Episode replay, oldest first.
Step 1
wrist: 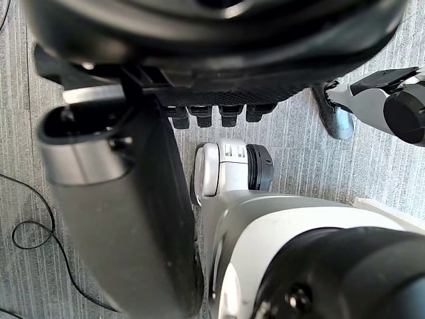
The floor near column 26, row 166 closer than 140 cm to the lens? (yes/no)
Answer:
Yes
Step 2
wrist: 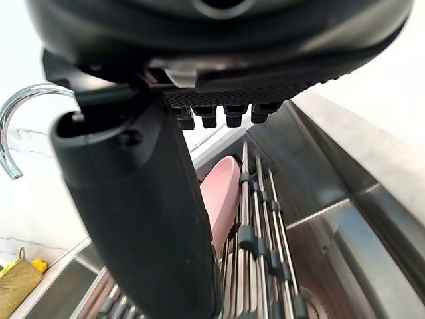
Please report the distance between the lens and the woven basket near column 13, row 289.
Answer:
64.5 cm
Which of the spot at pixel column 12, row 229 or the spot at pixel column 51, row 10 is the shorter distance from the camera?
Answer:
The spot at pixel column 51, row 10
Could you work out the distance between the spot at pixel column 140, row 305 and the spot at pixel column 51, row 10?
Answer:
8.2 cm
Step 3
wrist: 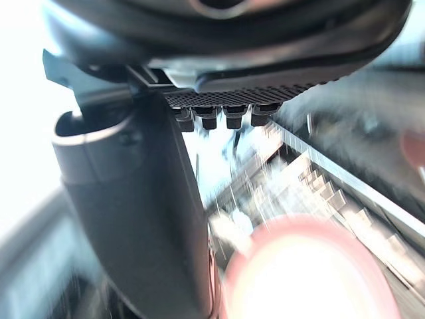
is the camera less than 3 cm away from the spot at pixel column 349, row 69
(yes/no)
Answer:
No
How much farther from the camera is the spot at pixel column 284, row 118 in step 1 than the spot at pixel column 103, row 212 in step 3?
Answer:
54.7 cm
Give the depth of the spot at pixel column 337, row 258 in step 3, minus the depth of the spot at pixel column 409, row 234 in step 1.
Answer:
18.9 cm
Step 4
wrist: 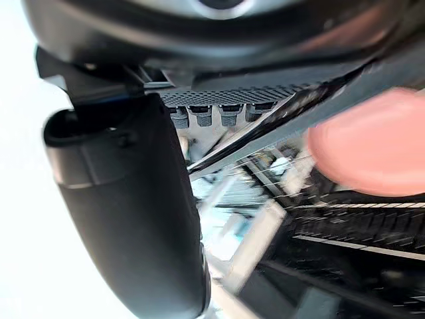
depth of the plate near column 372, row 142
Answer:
30.7 cm
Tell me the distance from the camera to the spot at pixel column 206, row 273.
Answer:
8.7 cm
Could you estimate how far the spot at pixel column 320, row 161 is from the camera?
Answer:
37.3 cm
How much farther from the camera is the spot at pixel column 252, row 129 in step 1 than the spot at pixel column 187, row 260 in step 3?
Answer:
53.7 cm
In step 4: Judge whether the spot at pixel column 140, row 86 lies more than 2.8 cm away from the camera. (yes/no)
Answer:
Yes
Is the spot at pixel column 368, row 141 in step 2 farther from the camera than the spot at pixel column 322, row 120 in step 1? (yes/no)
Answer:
No
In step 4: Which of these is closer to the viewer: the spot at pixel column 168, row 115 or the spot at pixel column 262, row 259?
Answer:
The spot at pixel column 168, row 115
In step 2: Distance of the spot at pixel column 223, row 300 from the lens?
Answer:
8.5 cm
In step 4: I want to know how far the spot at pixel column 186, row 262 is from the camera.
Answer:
7.0 cm
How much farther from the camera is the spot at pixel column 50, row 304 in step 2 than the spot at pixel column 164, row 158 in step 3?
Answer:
46.3 cm
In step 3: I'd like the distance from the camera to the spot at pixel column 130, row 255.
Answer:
5.6 cm
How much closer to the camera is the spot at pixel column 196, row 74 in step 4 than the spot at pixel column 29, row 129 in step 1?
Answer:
54.2 cm
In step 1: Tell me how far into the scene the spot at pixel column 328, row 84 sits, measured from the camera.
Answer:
53.8 cm
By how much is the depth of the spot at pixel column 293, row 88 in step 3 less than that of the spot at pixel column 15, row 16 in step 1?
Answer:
50.8 cm
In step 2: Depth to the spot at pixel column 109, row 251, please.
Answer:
5.5 cm
